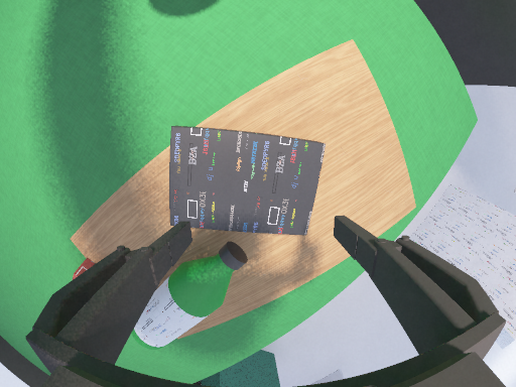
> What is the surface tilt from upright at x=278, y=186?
around 90°
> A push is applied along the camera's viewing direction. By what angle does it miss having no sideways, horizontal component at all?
around 20°
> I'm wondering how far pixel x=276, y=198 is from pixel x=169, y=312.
around 0.179 metres
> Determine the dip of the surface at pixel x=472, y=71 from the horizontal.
around 90°
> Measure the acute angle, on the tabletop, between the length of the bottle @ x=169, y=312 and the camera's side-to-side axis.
around 46°
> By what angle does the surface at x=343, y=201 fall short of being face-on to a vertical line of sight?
around 0°
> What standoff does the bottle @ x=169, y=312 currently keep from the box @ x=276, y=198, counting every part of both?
around 0.011 metres
